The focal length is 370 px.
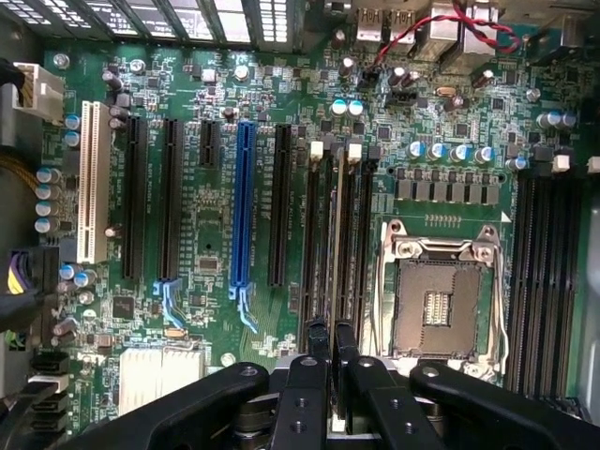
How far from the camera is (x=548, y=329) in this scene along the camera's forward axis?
216 mm

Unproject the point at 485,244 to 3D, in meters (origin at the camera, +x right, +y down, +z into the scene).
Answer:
(0.107, 0.009, 0.211)

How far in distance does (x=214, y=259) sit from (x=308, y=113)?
0.10 metres

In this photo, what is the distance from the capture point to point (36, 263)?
0.618ft

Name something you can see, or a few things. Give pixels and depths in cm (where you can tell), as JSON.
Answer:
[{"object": "ram", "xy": [334, 244]}, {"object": "processor socket", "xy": [437, 306], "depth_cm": 21.5}]

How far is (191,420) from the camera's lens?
0.274 feet

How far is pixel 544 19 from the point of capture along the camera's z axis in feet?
0.64

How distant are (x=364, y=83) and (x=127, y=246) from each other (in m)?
0.16

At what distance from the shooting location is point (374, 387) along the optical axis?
9.5cm

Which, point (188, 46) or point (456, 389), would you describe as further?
point (188, 46)

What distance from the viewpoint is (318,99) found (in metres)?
0.21

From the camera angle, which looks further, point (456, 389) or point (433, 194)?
point (433, 194)

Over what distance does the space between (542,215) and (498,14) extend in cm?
11.2

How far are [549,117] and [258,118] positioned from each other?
0.17m

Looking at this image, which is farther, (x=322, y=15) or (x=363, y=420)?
(x=322, y=15)

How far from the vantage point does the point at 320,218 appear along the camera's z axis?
0.21 metres

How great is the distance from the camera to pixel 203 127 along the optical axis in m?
0.20

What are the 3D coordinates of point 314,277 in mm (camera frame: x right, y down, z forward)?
(9, 27, 211)
